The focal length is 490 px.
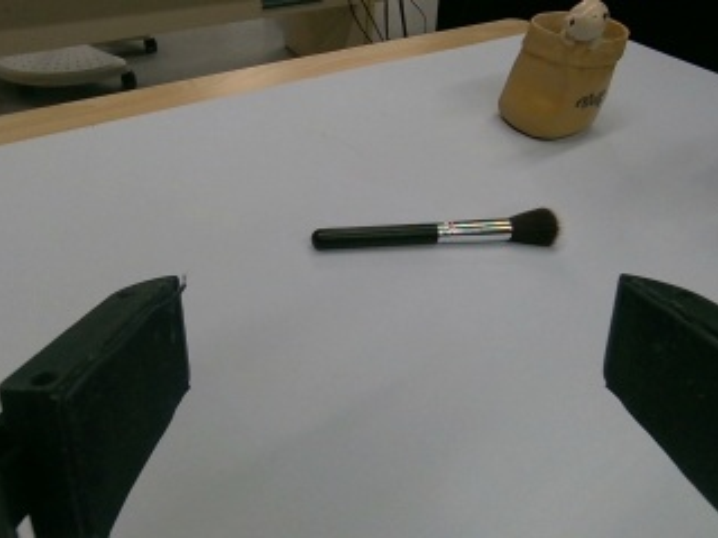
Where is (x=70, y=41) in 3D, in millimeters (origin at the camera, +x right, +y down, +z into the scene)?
(-738, -583, 1218)

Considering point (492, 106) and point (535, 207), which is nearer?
point (535, 207)

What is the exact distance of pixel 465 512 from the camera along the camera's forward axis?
0.184 metres

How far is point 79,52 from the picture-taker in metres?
1.647

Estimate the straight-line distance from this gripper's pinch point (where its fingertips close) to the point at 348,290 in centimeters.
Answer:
15.0

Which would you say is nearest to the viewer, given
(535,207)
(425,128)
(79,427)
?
(79,427)

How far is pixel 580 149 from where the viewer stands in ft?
1.285

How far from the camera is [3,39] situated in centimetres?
113.1

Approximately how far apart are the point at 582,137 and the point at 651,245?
0.446 ft

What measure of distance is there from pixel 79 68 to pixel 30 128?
145.4cm

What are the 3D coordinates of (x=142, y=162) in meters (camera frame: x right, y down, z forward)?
(-0.153, -0.075, 0.338)

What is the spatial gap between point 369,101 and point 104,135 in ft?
0.711

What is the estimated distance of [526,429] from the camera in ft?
0.691

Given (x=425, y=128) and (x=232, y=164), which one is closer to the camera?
(x=232, y=164)

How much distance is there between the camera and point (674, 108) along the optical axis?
0.458 m

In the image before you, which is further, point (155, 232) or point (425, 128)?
point (425, 128)

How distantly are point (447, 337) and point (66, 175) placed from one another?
0.271 metres

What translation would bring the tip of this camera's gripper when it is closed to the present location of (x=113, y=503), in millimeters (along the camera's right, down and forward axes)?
(-42, 27, -44)

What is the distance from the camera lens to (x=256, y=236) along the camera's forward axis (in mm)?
289

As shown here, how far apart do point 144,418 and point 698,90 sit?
59.6cm

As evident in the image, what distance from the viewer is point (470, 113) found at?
0.425 meters

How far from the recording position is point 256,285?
0.857ft

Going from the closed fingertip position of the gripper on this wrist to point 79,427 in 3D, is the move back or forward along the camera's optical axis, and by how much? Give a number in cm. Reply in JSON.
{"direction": "back", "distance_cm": 5.3}

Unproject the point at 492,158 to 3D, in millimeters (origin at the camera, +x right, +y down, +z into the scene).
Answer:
(101, -85, 374)

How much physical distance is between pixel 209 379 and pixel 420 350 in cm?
9.9

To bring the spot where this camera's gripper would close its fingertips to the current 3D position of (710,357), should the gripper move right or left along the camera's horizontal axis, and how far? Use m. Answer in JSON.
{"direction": "right", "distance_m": 0.045}

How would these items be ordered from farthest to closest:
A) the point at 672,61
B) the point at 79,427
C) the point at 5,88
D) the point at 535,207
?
the point at 5,88, the point at 672,61, the point at 535,207, the point at 79,427
